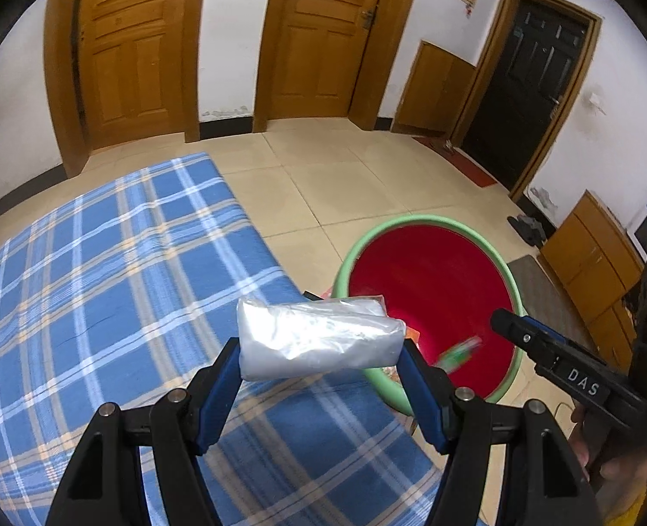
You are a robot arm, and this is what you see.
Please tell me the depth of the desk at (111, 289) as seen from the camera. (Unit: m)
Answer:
That's 0.175 m.
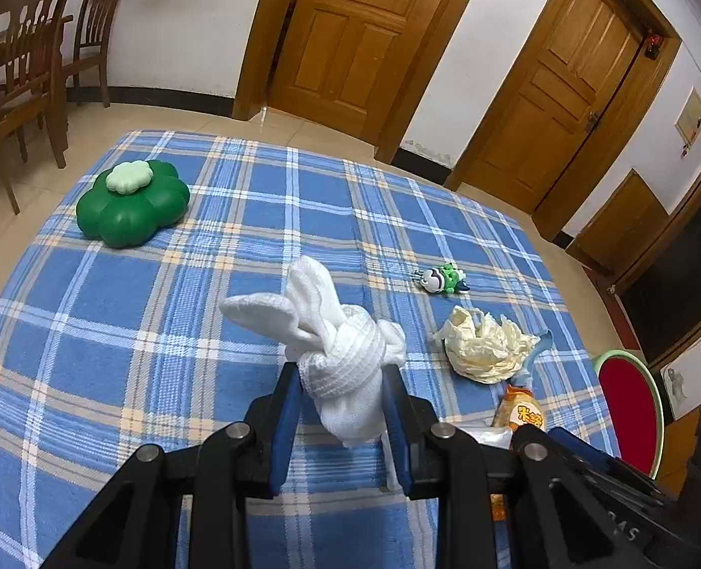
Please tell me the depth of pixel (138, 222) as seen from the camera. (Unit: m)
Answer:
That's 0.175 m.
